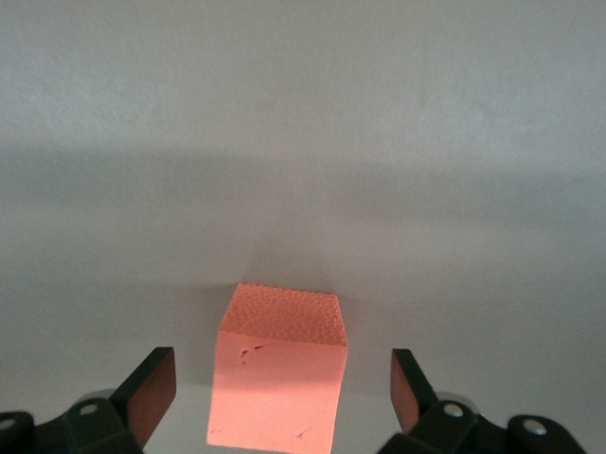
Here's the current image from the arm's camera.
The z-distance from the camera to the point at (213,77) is 188 millimetres.
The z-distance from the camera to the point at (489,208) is 205 millimetres.
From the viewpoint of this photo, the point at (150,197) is 202 millimetres away.
